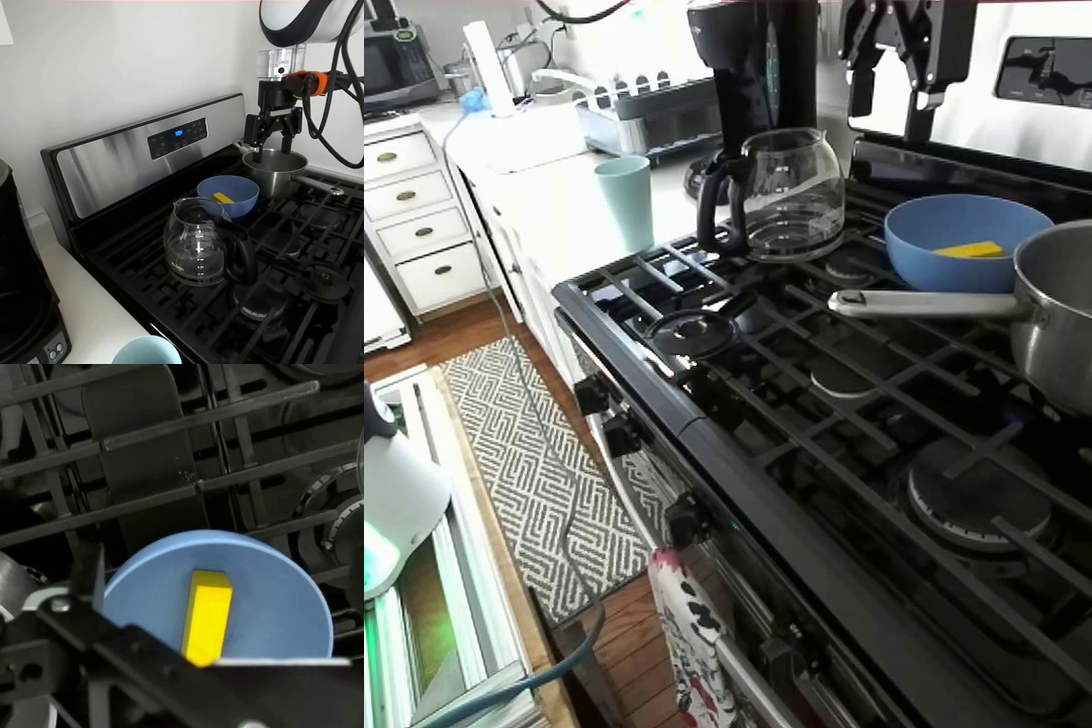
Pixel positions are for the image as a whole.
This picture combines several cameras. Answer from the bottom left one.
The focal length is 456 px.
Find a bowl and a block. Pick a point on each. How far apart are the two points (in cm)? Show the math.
Bowl: pixel (275, 603), depth ≈ 34.6 cm
Block: pixel (208, 617), depth ≈ 34.1 cm
Offset in the image plane ≈ 5.2 cm
Depth offset = 34.6 - 34.1 = 0.5 cm
Total distance = √(offset in the image plane² + depth offset²) = √(5.2² + 0.5²) = 5.2 cm
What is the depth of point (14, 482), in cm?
35.3
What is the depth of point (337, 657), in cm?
42.1
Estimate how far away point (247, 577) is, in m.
0.349
